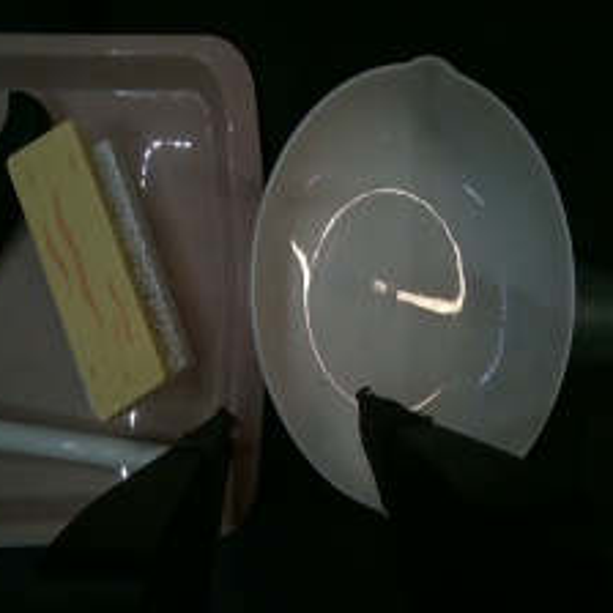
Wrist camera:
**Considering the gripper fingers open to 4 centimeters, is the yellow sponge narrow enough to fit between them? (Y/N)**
Y.

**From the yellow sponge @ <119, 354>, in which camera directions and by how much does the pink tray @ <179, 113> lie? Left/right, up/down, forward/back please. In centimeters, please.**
Right by 1.3 centimeters, up by 7.9 centimeters, forward by 3.3 centimeters.

